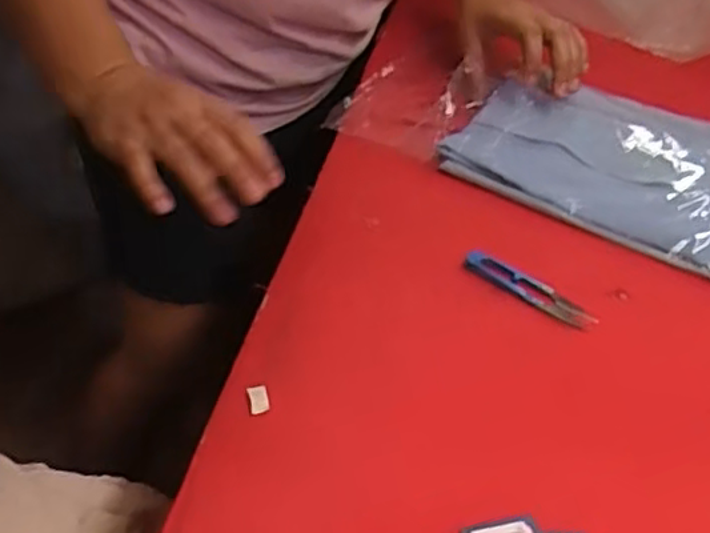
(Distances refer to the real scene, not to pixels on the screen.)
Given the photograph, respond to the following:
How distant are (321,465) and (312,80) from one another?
0.47 meters

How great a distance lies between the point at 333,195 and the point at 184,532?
0.31 m

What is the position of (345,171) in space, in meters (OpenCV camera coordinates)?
(-0.008, -0.082, 0.694)

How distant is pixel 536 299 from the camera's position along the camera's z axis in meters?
0.61

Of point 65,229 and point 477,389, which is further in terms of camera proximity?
point 65,229

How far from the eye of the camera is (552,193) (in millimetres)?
679

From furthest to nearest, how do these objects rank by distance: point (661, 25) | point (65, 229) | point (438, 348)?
point (65, 229) > point (661, 25) > point (438, 348)

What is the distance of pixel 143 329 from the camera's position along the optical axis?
2.978 ft

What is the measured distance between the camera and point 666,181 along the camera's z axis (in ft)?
2.23

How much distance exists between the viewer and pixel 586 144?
715 millimetres

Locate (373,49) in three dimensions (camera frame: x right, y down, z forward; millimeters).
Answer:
(20, -232, 870)

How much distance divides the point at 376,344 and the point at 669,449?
0.20 metres

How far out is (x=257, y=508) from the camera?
0.48 m

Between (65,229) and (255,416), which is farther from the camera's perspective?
(65,229)

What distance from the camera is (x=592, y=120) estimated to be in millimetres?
743

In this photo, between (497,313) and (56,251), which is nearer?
(497,313)

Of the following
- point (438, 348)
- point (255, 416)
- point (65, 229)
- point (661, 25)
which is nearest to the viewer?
point (255, 416)

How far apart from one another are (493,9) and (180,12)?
11.54 inches

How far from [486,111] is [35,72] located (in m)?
0.78

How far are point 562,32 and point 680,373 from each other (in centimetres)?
35.0

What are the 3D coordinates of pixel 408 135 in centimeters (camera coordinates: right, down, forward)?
(4.8, -11.9, 73.5)

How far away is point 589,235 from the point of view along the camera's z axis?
66.5 centimetres

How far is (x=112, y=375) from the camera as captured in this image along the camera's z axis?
37.95 inches
